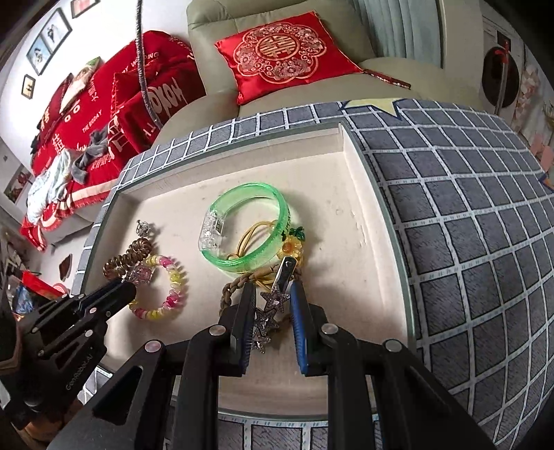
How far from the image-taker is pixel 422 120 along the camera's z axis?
18.9cm

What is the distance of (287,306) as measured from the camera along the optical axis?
0.413 ft

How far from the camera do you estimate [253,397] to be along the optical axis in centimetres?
10.8

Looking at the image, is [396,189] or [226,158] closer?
[396,189]

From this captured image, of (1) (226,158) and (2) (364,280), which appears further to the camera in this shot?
(1) (226,158)

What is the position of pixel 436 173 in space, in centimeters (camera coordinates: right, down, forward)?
(15.7, -6.0, 15.1)

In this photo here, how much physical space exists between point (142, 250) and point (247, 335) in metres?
0.160

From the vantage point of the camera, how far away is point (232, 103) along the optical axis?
588 millimetres

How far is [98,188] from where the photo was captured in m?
0.805

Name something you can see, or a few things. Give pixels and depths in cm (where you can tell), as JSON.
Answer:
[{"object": "green bangle", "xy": [249, 232]}, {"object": "tray", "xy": [363, 221], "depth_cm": 14.9}, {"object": "sparkly star hair clip", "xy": [269, 311], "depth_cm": 12.3}, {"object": "sunflower", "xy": [291, 245], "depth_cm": 14.3}]

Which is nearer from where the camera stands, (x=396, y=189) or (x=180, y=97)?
(x=396, y=189)

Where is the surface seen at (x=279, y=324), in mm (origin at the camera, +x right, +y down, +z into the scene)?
(5, 56, 127)

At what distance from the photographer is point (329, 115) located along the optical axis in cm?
23.6

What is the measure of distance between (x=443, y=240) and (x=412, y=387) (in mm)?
124

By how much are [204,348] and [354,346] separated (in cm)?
5.2

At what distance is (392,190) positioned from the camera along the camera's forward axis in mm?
156

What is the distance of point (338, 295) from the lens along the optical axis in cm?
12.8
